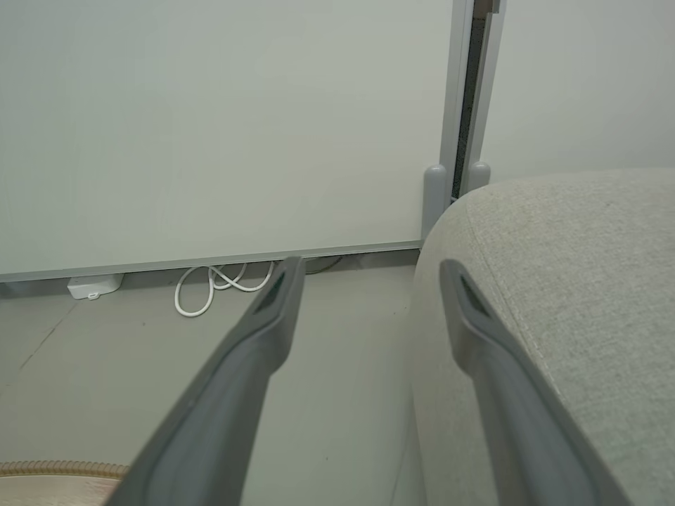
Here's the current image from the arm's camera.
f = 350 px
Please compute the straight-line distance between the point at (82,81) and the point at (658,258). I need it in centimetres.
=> 69.4 centimetres
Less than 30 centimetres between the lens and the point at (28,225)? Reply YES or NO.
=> NO
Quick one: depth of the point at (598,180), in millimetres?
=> 273 millimetres
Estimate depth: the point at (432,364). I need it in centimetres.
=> 26.9 centimetres
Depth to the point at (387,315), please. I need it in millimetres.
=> 645 millimetres
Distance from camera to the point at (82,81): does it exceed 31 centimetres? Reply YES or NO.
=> YES
